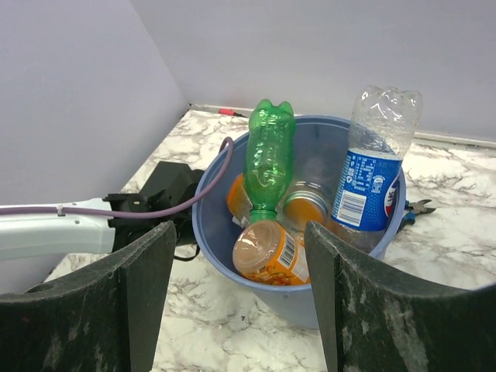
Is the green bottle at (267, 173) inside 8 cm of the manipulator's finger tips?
No

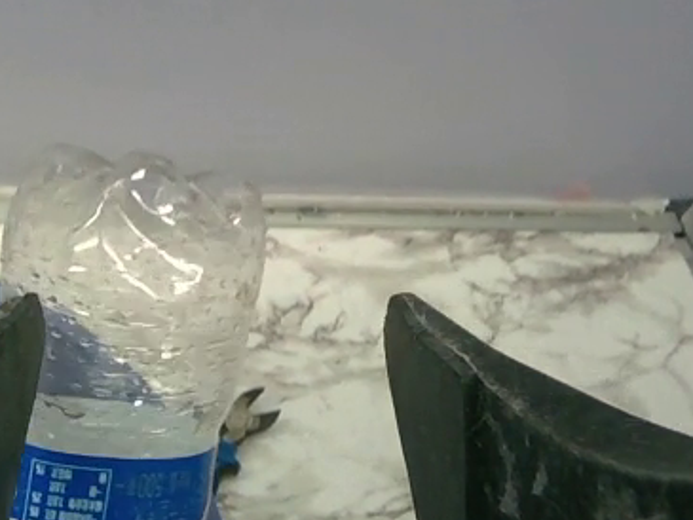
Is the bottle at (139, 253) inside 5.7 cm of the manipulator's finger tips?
Yes

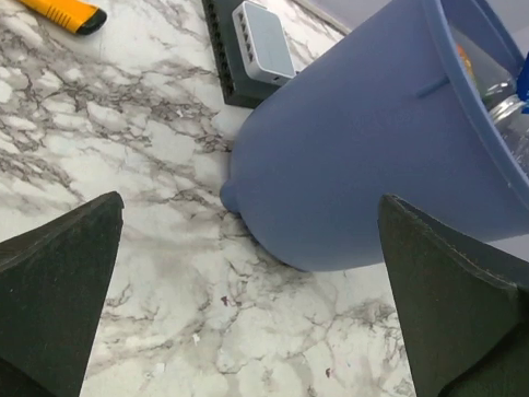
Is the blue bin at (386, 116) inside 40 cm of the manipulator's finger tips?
Yes

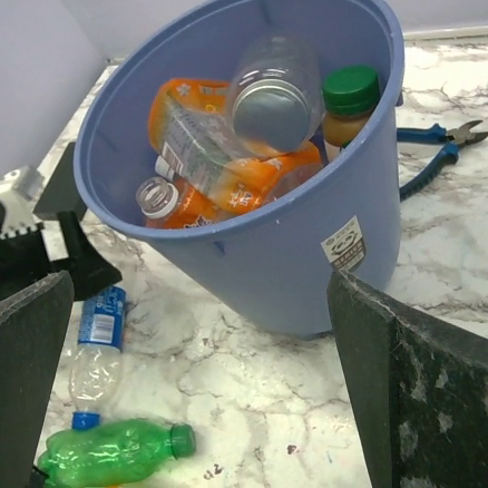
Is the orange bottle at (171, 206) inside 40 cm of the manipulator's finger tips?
Yes

